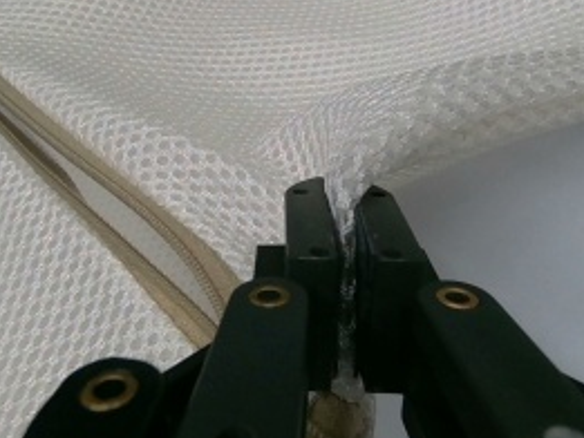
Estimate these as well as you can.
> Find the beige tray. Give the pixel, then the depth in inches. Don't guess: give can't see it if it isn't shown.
can't see it
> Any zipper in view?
Yep
